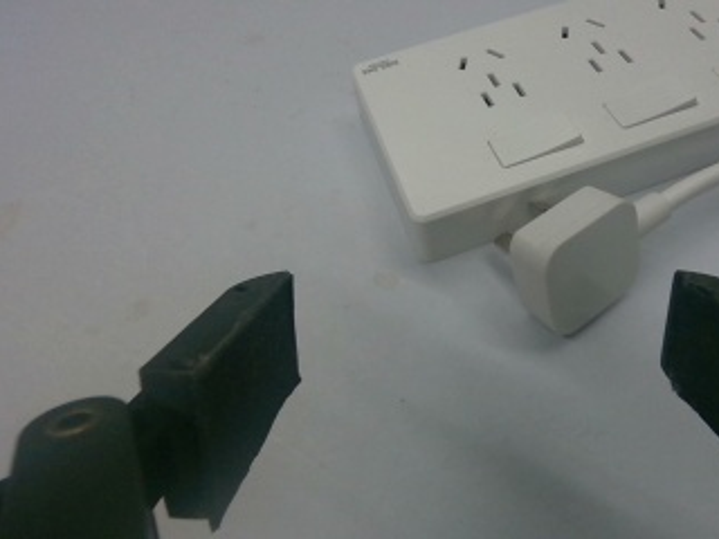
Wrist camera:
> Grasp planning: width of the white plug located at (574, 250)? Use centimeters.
I'd say 4.0 centimeters.
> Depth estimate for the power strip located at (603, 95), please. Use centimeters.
Somewhere near 17.5 centimeters.
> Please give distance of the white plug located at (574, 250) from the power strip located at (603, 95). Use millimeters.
Estimated: 74 millimeters.
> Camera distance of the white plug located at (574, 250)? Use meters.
That's 0.135 meters.
